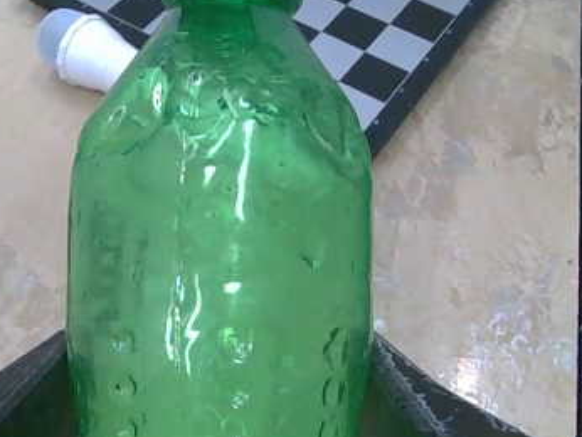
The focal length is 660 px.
| point (312, 343) range from camera | 10.7 cm. |
| camera range to point (456, 256) | 39.5 cm. |
| deeper of point (428, 131) and point (224, 61) | Point (428, 131). |
| point (263, 210) depth (from camera) | 10.8 cm. |
| depth reading for point (281, 362) | 10.3 cm. |
| point (246, 348) depth | 10.2 cm. |
| point (312, 343) to point (246, 348) straight line | 1.2 cm. |
